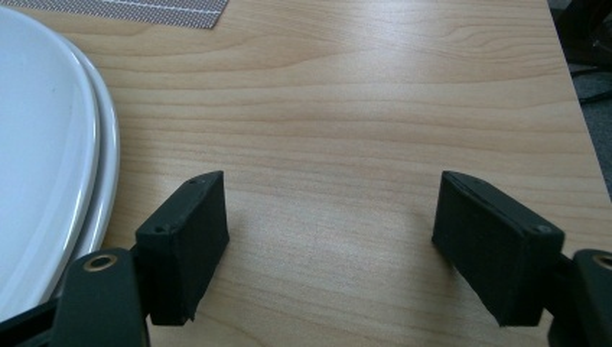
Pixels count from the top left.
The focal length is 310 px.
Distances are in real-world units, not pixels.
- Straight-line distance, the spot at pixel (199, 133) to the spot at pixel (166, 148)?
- 1.4 centimeters
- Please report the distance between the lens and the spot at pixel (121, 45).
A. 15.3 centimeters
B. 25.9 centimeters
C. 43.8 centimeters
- A
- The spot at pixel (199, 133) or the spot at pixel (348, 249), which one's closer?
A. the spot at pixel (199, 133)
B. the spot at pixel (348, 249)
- B
